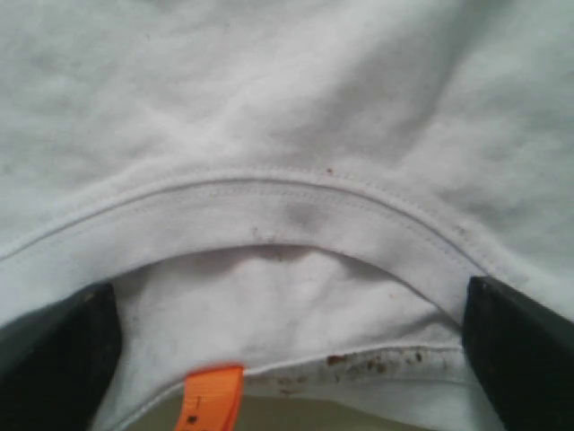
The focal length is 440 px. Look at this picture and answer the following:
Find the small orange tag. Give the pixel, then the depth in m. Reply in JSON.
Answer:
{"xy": [213, 397], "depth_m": 0.105}

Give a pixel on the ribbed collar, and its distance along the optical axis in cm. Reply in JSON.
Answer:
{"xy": [270, 211], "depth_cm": 12.0}

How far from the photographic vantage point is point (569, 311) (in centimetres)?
12.3

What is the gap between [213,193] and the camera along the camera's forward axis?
119 mm

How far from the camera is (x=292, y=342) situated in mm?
115

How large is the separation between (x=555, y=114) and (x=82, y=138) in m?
0.13

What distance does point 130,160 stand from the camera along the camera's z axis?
120mm

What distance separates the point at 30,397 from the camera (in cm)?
8.2

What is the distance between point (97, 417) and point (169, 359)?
0.92 inches

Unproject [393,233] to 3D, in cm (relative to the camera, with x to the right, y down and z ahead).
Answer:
(3.0, 1.1, 12.1)

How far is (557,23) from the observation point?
127 mm

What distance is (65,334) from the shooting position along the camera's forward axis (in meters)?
0.09

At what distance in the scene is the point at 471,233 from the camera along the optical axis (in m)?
0.12

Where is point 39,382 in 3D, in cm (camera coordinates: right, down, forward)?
(-4.7, 3.6, 8.5)

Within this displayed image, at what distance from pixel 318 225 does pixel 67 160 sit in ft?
0.23

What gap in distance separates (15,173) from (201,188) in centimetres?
5.1
